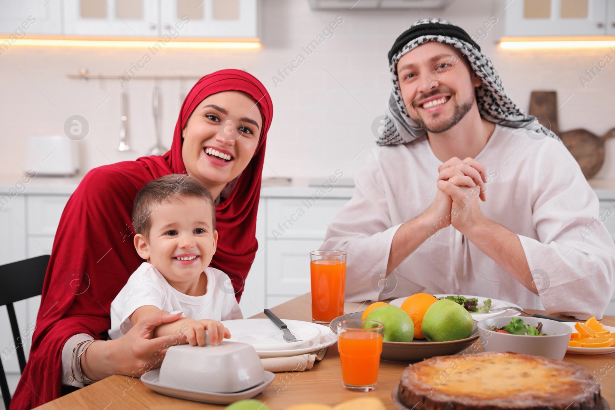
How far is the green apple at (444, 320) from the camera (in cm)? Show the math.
Opposite edges: (421, 324), (473, 324)
Real span: about 8.5 cm
Apparent span = 473 - 421 = 52 px
Focal length: about 500 px
Depth = focal length * real span / apparent span = 500 * 8.5 / 52 = 81.7 cm
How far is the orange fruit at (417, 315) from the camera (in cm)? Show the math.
Opposite edges: (429, 294), (414, 337)
Real span: about 8.3 cm
Apparent span = sqrt((429 - 414)^2 + (337 - 294)^2) = 46 px
Depth = focal length * real span / apparent span = 500 * 8.3 / 46 = 90.2 cm
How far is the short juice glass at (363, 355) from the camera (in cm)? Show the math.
Opposite edges: (360, 319), (360, 391)
Real span: about 10.4 cm
Apparent span = 391 - 319 = 72 px
Depth = focal length * real span / apparent span = 500 * 10.4 / 72 = 72.2 cm
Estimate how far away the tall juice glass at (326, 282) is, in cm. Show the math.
Opposite edges: (328, 250), (328, 323)
Real span: about 15.7 cm
Apparent span = 323 - 250 = 73 px
Depth = focal length * real span / apparent span = 500 * 15.7 / 73 = 107.5 cm
